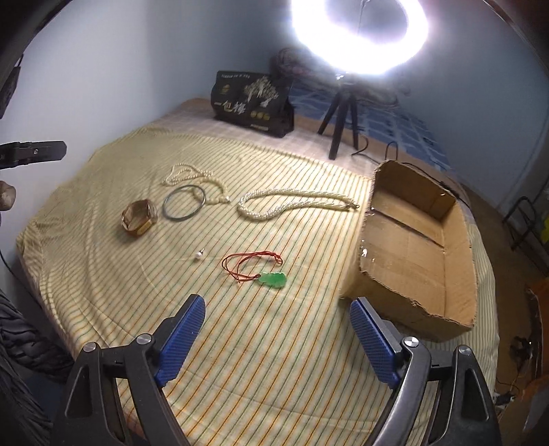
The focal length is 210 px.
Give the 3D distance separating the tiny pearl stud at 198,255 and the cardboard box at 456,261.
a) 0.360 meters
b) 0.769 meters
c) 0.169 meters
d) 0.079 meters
a
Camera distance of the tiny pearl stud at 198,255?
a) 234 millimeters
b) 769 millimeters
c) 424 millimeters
a
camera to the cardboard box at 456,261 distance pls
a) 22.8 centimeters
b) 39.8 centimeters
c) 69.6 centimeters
a
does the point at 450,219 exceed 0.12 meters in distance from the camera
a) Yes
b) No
a
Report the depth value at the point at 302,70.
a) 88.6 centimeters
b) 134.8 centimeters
a
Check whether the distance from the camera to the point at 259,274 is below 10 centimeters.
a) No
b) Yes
a
